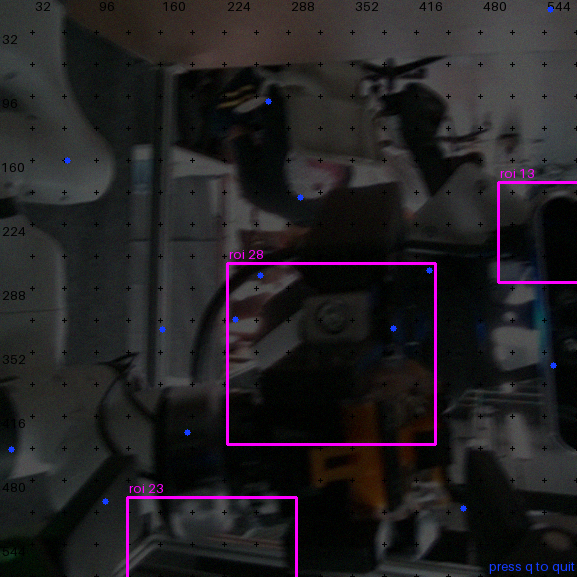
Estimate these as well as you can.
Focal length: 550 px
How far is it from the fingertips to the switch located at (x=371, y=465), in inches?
1.2
